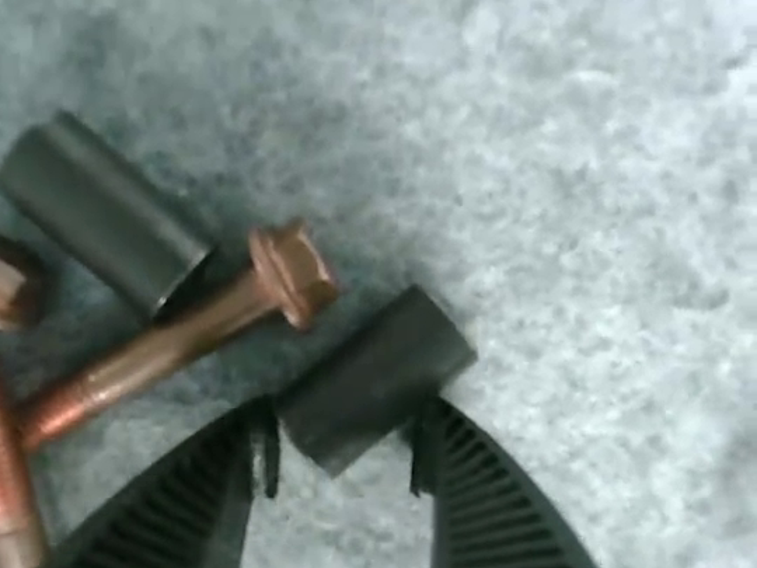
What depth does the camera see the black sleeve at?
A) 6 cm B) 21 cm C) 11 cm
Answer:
C
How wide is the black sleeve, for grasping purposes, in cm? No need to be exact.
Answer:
2 cm.
